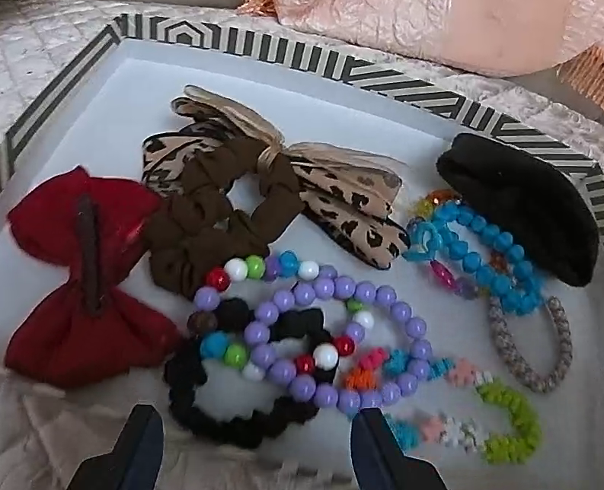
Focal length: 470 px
[request] Which sits closer to the camera, the brown scrunchie at x=212, y=221 or the striped-rim tray at x=341, y=68, in this frame?
[reply] The brown scrunchie
[request] Depth-wise, which is further back, the leopard bow at x=337, y=195 or the black scrunchie at x=238, y=420?
[reply] The leopard bow
[request] Is the red bow at x=78, y=282 less than 90 millimeters away from where the picture was taken? (Y/N)
[reply] N
[request] Ranking the surface at x=452, y=97 and the surface at x=26, y=115 by distance from the camera, which comes out farther?
[reply] The surface at x=452, y=97
[request] What depth would a depth sensor at the camera report for the surface at x=416, y=310? Answer in mm.
[reply] 212 millimeters
